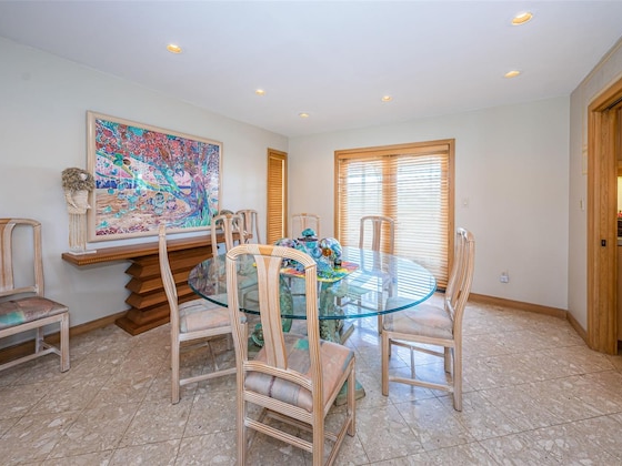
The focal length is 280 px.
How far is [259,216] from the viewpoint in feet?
14.9

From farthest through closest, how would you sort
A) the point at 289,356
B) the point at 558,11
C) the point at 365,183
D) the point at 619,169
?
the point at 365,183
the point at 619,169
the point at 558,11
the point at 289,356

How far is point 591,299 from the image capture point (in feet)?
8.23

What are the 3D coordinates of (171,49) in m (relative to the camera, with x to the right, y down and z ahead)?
(-1.08, -1.42, 2.19)

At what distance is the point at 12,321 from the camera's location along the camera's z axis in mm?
1831

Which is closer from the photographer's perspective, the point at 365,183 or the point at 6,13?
the point at 6,13

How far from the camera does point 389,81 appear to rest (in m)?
2.75

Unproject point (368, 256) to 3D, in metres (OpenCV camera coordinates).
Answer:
(0.56, 0.24, 2.82)

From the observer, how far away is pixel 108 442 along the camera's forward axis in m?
1.51

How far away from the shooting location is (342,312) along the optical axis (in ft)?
4.96

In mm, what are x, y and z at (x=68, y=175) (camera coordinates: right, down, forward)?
(-2016, -474, 2342)

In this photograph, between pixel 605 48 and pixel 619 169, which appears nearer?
pixel 605 48

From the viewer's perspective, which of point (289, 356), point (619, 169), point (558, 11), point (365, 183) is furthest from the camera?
point (365, 183)

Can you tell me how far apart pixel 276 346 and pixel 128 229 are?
96.8 inches

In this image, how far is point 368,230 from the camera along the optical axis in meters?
4.43

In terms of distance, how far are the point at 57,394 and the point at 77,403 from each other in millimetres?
208

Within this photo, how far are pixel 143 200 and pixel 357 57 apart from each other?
2.51 m

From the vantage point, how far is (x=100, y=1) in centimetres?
168

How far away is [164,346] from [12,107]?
2230 millimetres

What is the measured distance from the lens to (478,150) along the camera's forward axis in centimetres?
357

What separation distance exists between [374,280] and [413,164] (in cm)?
261

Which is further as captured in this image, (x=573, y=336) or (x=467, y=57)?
(x=573, y=336)

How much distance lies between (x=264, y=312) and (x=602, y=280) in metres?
2.95
